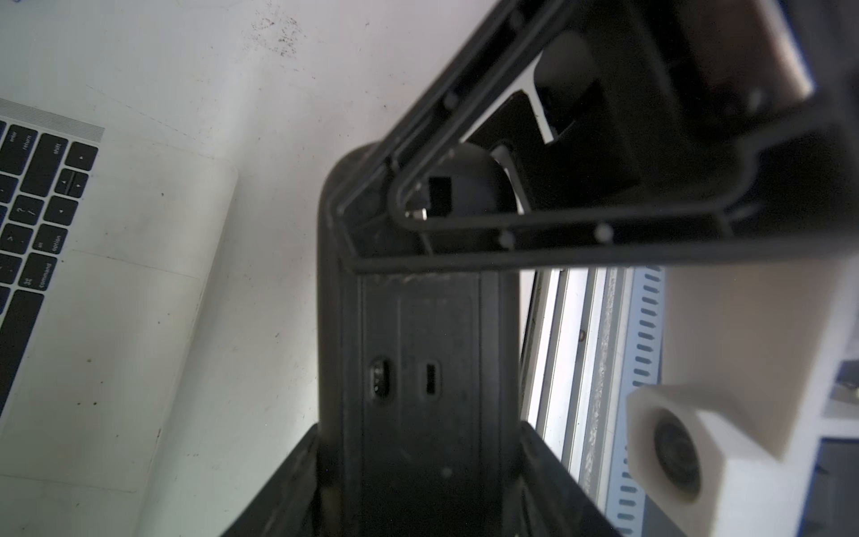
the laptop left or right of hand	Left
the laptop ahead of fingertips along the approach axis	14.4 centimetres
